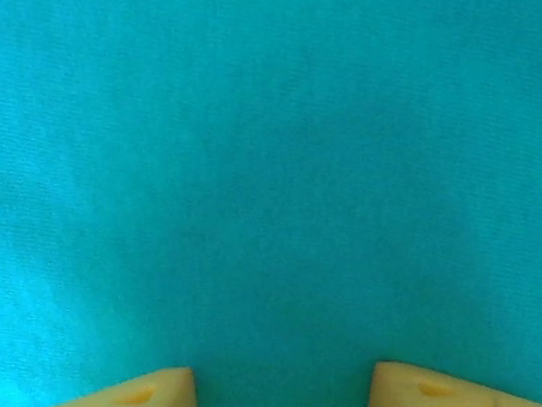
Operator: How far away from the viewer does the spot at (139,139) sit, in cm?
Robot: 7.9 centimetres
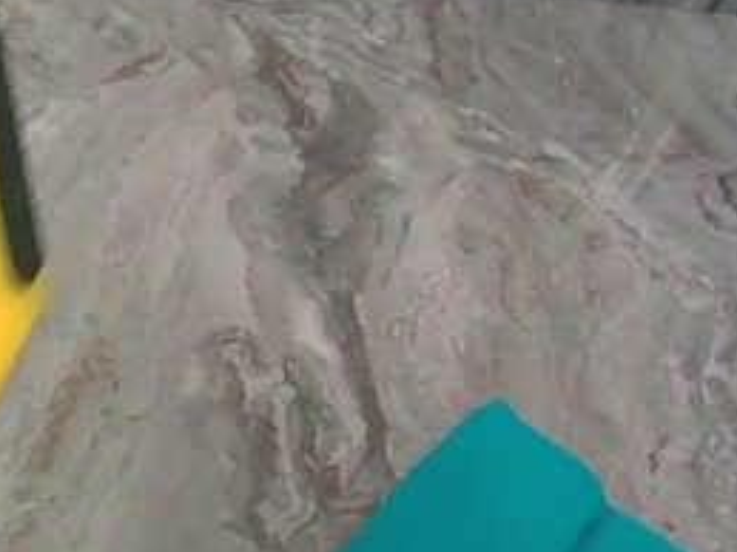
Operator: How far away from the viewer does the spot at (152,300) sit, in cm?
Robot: 45.9 centimetres
